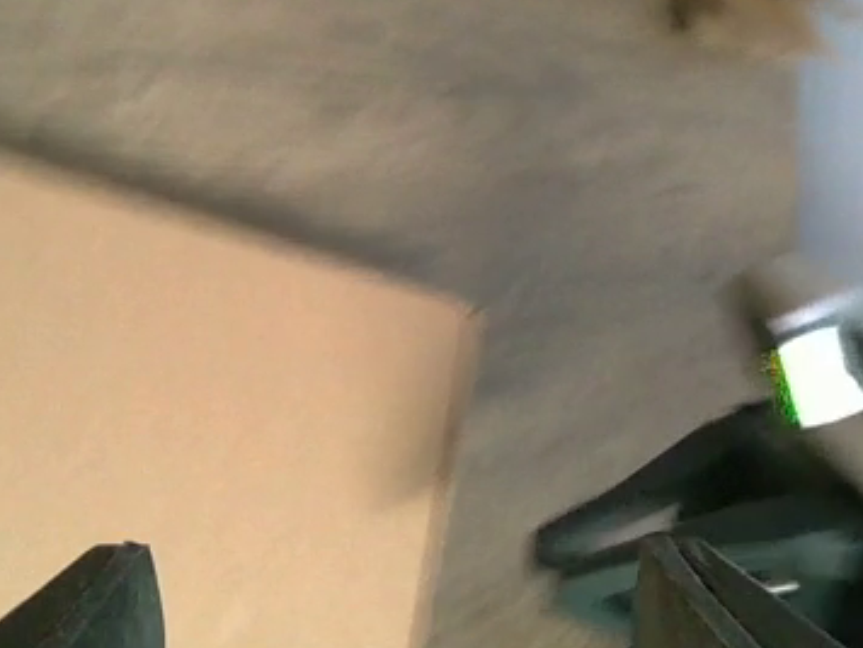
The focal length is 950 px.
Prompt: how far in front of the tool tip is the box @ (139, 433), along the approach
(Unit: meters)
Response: About 0.125 meters.

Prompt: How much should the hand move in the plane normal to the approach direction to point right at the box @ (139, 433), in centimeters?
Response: Left 6.4 centimeters and down 7.0 centimeters.

